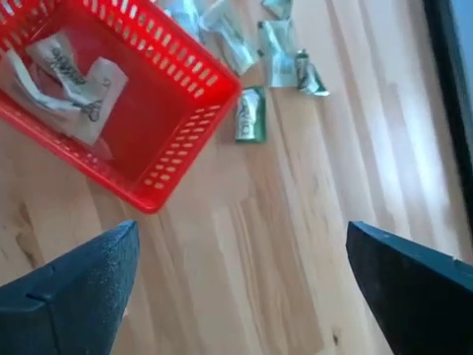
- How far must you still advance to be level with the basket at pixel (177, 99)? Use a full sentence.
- Moving straight along its axis, the tool tip reaches the level of the basket at pixel (177, 99) after 0.176 m.
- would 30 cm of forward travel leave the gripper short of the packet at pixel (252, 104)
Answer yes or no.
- No.
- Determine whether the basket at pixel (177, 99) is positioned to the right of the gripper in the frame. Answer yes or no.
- No.
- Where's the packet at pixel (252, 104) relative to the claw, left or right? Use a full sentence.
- In this image, the packet at pixel (252, 104) sits on the gripper's right.
